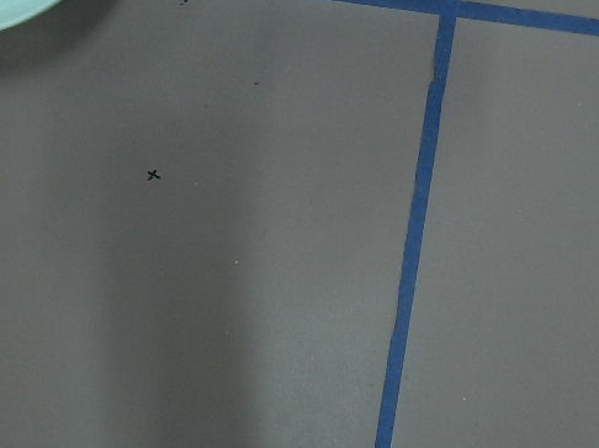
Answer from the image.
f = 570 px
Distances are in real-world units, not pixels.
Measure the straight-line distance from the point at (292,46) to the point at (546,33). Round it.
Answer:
approx. 0.15 m
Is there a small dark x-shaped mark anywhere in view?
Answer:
Yes, there is a small black x-shaped mark on the left side.
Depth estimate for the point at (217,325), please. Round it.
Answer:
approx. 0.36 m
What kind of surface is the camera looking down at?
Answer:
A flat, plain grey surface
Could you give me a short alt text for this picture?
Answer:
A mostly bare grey surface with blue lines, a small black cross mark and part of a pale green object at the corner.
